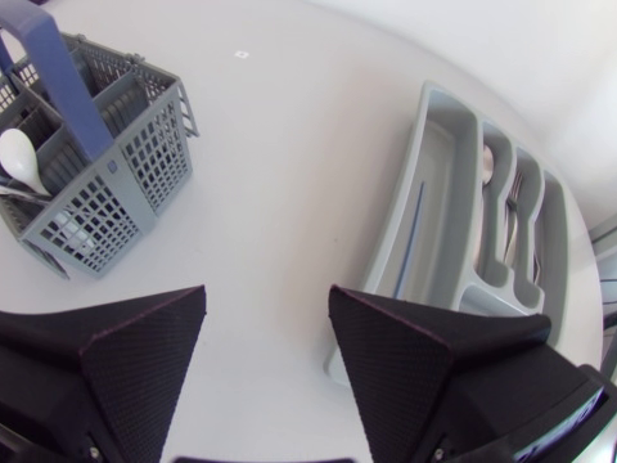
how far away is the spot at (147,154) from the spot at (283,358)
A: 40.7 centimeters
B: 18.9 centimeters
B
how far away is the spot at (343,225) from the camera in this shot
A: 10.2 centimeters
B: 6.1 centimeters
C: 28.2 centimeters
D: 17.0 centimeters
C
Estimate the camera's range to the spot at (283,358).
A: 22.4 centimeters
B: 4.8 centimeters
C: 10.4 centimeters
A
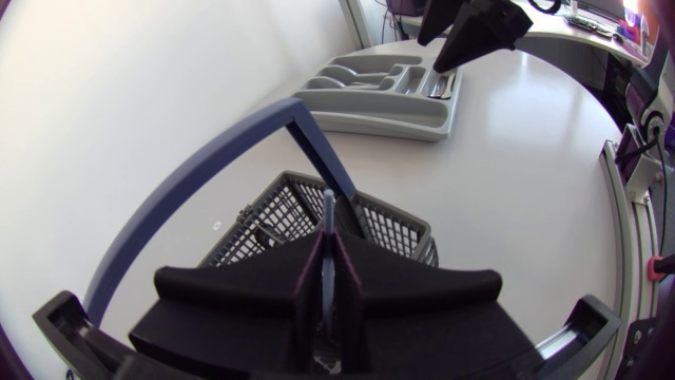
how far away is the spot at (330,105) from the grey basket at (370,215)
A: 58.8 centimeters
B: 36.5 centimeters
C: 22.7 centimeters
B
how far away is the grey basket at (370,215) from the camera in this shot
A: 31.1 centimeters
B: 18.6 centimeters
B
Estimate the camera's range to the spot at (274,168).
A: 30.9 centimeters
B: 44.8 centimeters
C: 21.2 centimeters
B
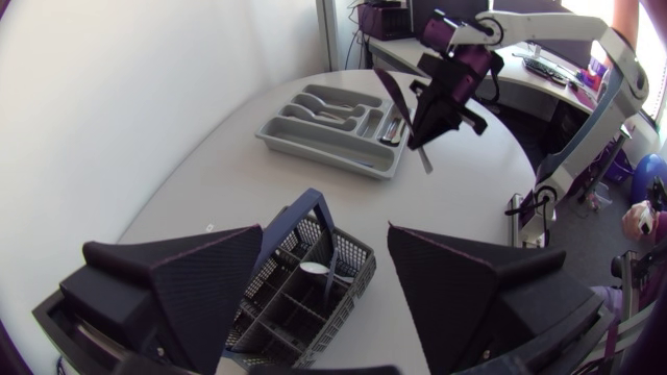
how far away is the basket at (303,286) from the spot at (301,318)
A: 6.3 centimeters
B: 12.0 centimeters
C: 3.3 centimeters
A
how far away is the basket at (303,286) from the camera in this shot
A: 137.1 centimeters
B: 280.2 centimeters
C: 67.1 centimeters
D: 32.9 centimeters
D
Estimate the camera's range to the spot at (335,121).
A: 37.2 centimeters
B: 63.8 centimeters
B
